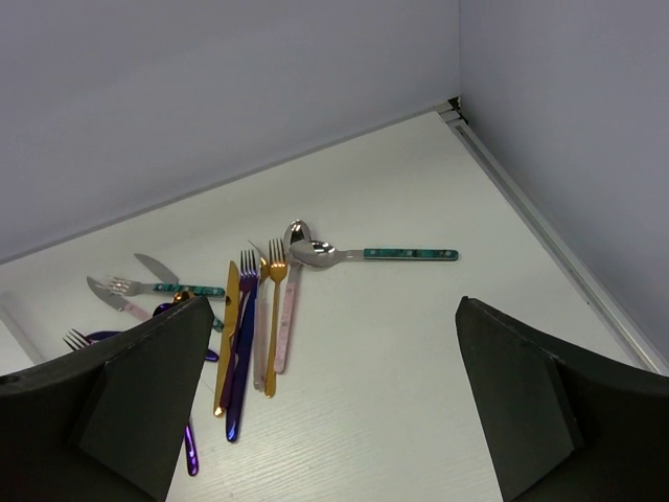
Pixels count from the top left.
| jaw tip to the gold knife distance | 435 mm |
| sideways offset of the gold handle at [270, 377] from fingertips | 68 mm to the left |
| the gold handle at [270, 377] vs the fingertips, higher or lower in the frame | lower |
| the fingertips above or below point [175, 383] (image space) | above |
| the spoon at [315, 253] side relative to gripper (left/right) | left |
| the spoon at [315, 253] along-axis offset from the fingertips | 263 mm |
